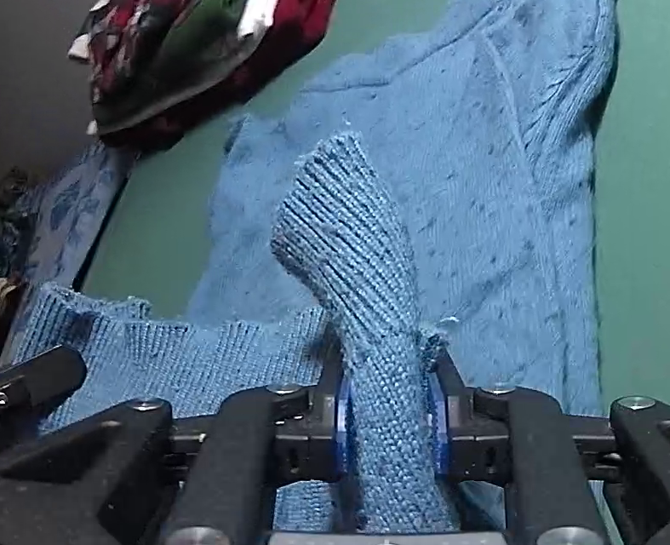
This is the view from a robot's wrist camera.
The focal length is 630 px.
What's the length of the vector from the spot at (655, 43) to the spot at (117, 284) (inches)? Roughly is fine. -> Somewhere around 17 inches.
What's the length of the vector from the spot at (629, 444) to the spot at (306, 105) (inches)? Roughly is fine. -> Somewhere around 14 inches.
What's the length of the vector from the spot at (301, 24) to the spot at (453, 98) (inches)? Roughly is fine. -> Somewhere around 8 inches.
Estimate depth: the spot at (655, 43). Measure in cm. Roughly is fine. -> Estimated at 24 centimeters.
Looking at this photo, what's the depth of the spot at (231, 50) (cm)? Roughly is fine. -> Close to 47 centimeters.
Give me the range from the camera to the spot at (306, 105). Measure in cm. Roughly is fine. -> It's roughly 40 centimeters from the lens.
